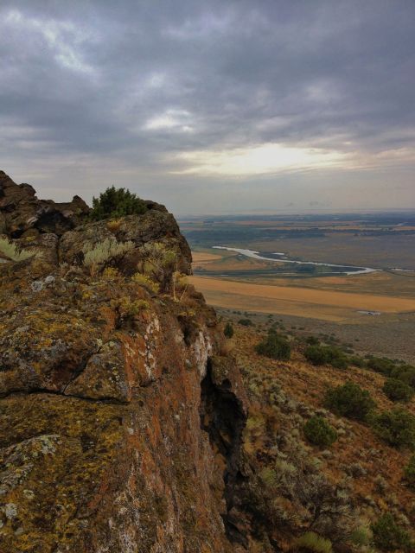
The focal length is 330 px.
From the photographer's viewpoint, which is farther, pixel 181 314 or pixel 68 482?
pixel 181 314

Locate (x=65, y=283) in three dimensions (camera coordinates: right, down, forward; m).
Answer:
(-2.83, 0.15, 6.56)

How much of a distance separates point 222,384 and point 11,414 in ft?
20.8

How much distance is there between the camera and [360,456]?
18875 mm

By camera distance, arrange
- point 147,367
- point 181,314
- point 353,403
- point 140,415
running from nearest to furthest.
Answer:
point 140,415 < point 147,367 < point 181,314 < point 353,403

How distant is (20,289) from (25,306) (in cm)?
114

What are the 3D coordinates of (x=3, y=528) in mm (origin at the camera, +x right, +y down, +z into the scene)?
(-1739, 2152, 2818)

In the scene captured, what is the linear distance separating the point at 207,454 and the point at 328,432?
13.8 metres

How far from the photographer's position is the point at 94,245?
1238cm

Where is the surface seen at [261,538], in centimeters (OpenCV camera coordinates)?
(147, 712, 895)

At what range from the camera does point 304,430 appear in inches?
757

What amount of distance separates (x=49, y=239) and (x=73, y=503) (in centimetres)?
1291

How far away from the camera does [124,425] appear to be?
13.5 ft

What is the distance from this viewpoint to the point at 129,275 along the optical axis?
1119cm

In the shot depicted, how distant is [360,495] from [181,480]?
14509 millimetres

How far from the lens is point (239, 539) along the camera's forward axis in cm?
805

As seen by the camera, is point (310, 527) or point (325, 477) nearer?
point (310, 527)

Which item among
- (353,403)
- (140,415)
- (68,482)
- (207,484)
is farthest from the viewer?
(353,403)

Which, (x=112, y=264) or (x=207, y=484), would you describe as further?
(x=112, y=264)

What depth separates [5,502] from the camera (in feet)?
9.75

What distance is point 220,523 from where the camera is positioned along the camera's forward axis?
6230 mm

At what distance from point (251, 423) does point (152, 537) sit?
12.6 meters

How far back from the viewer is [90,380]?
465cm
